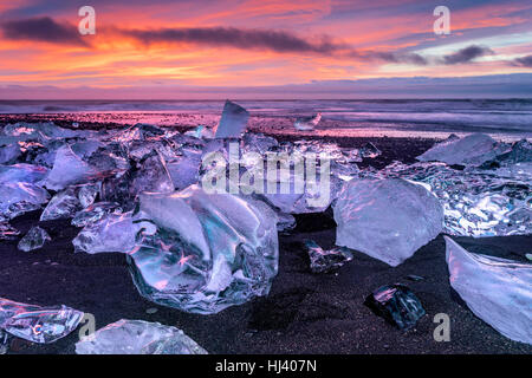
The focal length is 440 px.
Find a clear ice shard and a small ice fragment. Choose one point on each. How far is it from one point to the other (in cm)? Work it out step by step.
Clear ice shard: pixel (203, 251), depth: about 159.8 cm
Small ice fragment: pixel (138, 340), depth: about 135.5 cm
Offset across the image: about 29.5 cm
Depth offset = 159.8 - 135.5 = 24.3 cm
Total distance = sqrt(offset across the image^2 + depth offset^2) = sqrt(29.5^2 + 24.3^2) = 38.2 cm
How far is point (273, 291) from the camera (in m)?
1.711
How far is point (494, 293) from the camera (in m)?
1.493
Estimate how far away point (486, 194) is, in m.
2.160
